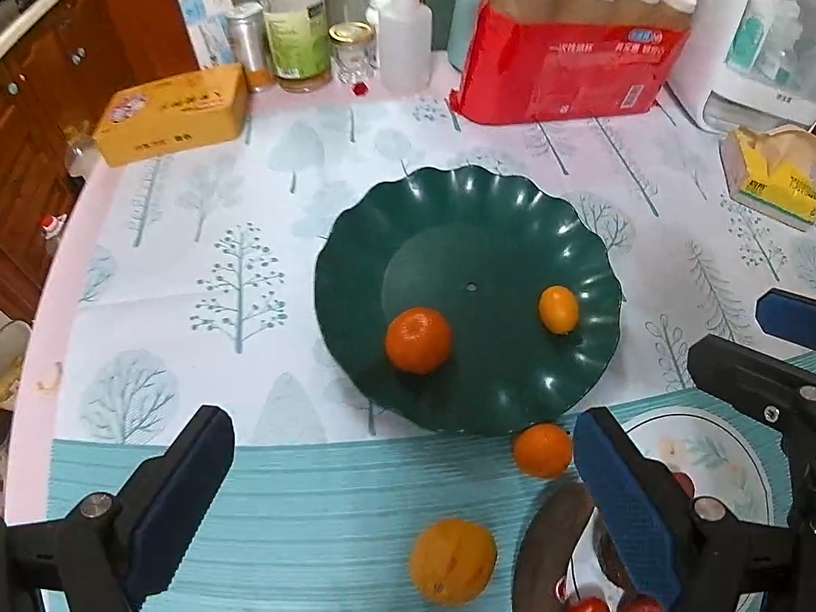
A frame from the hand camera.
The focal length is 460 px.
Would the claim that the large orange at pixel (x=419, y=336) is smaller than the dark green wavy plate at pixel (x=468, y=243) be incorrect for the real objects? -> no
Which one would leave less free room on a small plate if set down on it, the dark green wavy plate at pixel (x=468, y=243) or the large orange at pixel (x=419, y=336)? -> the dark green wavy plate
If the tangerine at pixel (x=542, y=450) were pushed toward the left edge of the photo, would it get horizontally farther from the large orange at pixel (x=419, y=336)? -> no
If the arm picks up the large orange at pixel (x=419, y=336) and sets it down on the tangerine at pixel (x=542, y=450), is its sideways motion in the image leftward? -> no
